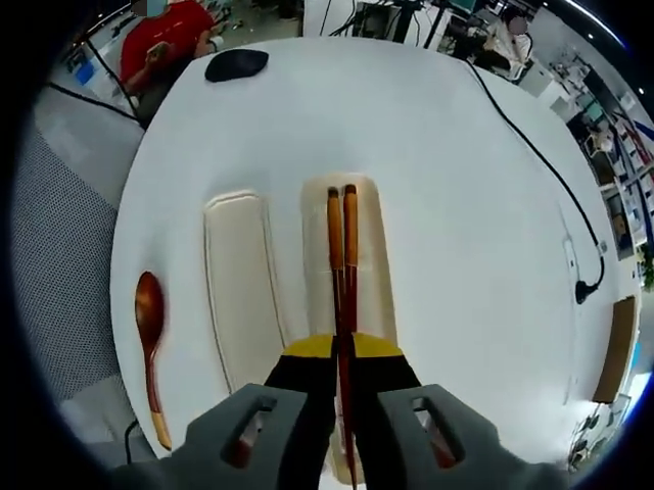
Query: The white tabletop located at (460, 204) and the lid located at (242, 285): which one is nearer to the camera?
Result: lid
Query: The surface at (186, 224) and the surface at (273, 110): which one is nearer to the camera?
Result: surface at (186, 224)
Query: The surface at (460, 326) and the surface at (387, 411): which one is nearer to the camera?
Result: surface at (387, 411)
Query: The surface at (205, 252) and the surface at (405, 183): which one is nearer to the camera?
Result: surface at (205, 252)
